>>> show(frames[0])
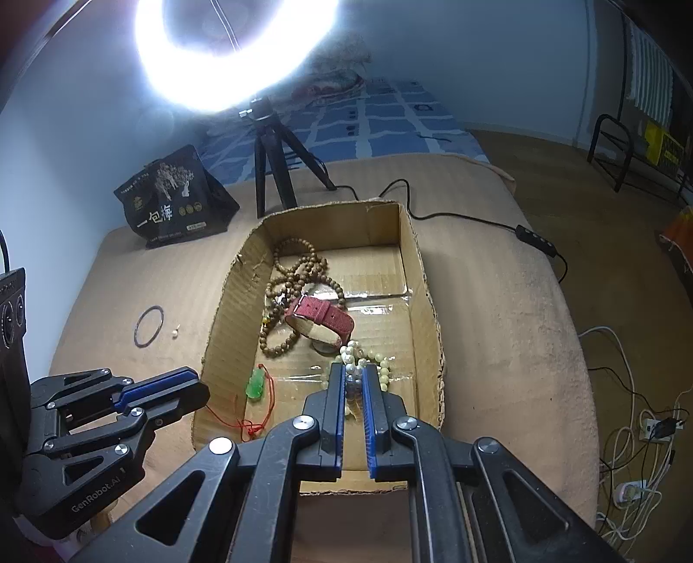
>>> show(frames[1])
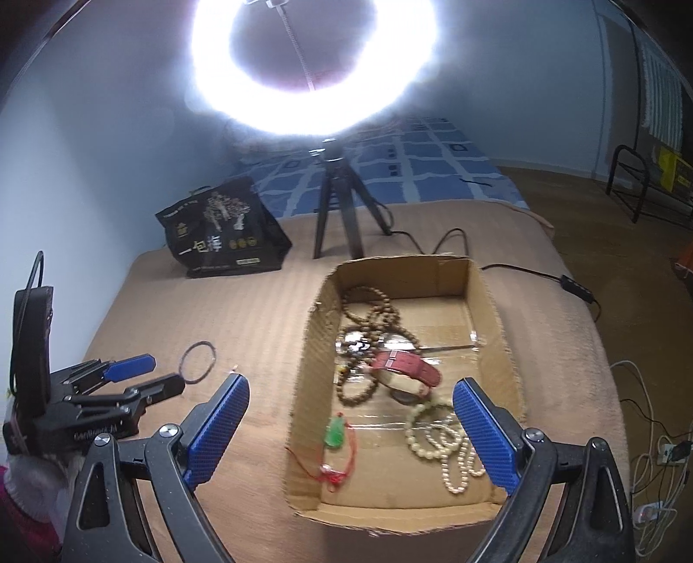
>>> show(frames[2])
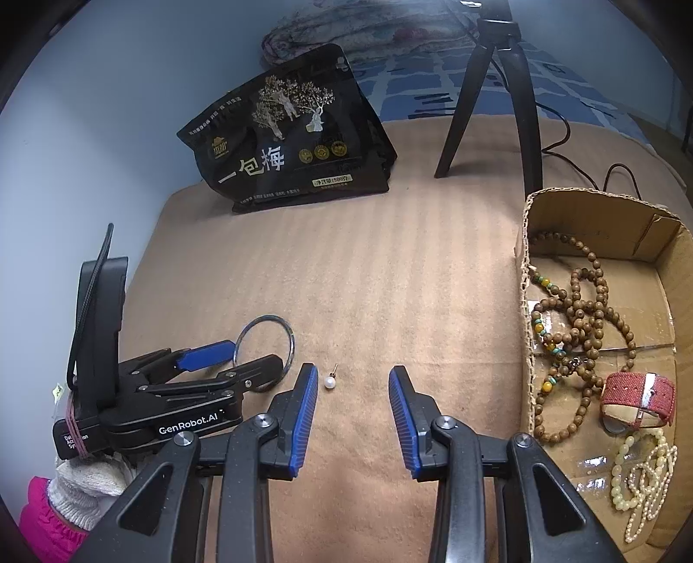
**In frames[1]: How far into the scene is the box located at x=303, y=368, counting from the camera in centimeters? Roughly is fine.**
23 centimetres

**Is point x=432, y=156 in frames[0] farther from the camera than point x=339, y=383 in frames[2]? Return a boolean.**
True

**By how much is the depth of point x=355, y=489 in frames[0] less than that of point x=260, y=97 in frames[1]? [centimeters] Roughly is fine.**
10 centimetres

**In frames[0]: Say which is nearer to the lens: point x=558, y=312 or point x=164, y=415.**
Point x=164, y=415

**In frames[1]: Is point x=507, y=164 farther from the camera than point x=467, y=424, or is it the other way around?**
Point x=507, y=164

